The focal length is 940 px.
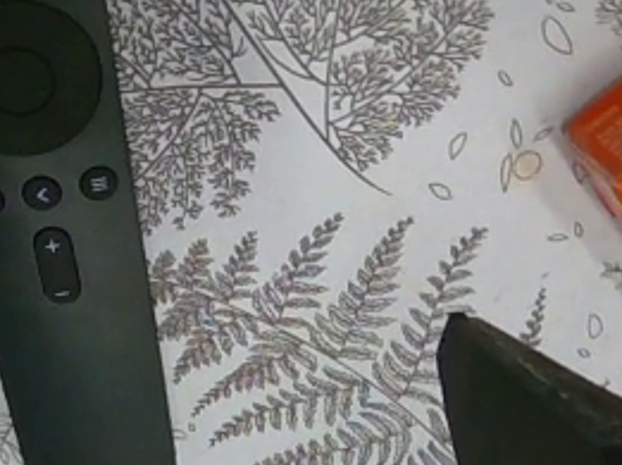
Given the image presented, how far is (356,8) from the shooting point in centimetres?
19.8

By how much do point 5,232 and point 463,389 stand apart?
0.103 metres

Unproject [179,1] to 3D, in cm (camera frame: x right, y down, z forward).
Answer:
(-2.7, -4.7, 18.8)

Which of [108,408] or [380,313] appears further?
[380,313]

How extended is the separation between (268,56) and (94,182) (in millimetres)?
46

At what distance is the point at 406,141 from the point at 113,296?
7.5cm

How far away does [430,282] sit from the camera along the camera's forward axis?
0.241 m

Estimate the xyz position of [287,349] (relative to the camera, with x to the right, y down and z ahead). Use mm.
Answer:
(-7, 30, 242)

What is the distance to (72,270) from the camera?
0.199m

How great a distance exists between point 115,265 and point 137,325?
17 millimetres

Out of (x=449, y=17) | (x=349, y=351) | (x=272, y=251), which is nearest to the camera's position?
(x=449, y=17)

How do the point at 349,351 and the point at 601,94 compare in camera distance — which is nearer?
the point at 601,94

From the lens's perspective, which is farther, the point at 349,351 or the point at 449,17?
the point at 349,351

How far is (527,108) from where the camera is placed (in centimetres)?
22.0

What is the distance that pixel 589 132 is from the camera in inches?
8.56

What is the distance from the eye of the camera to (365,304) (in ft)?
0.787

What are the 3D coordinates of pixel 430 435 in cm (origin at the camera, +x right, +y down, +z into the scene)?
(3.3, 5.7, 27.1)

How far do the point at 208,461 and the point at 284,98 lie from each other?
0.109m

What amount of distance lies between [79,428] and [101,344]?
26mm

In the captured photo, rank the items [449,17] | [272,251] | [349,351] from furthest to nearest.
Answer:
[349,351]
[272,251]
[449,17]

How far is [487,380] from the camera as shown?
0.129 metres

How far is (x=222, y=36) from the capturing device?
0.194 m

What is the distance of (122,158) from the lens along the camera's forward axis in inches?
7.51
